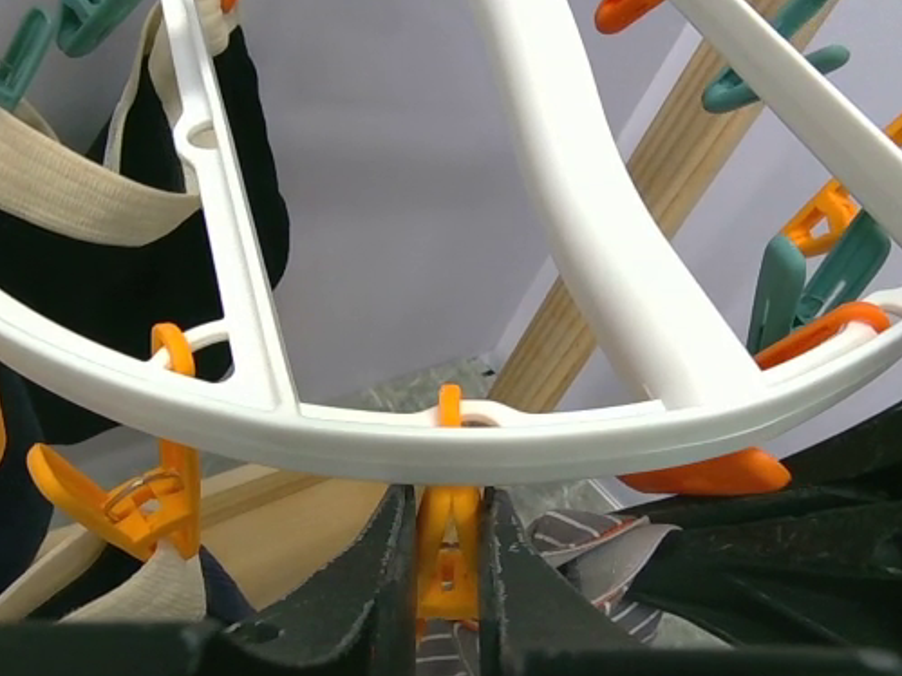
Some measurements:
**Hey, is the orange clothespin seen at (447, 581) within 0.4 inches of your fingertips right now? True or false?**
False.

